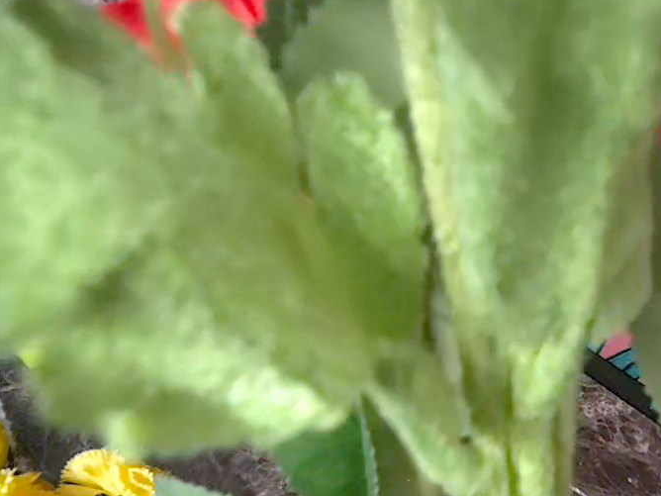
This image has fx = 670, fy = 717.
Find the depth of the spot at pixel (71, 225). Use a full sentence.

From where the picture was taken, the spot at pixel (71, 225) is about 2.2 in away.

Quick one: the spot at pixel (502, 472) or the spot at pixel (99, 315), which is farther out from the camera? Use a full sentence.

Of the spot at pixel (99, 315) and the spot at pixel (502, 472), the one with the larger depth is the spot at pixel (502, 472).

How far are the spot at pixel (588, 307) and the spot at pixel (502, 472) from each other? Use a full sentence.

The vector from the spot at pixel (588, 307) to the spot at pixel (502, 472) has a length of 1.1 in.

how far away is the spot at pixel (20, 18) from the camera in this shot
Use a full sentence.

The spot at pixel (20, 18) sits 2.5 in from the camera.

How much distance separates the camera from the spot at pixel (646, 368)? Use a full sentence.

The estimated depth of the spot at pixel (646, 368) from the camera is 3.6 in.

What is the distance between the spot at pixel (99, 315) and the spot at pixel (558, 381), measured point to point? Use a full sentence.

The spot at pixel (99, 315) and the spot at pixel (558, 381) sit about 1.6 in from each other.

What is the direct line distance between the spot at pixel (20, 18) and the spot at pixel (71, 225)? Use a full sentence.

As the crow flies, the spot at pixel (20, 18) to the spot at pixel (71, 225) is 0.7 in.

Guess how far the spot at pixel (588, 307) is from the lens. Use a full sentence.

In camera coordinates, the spot at pixel (588, 307) has a depth of 2.3 in.

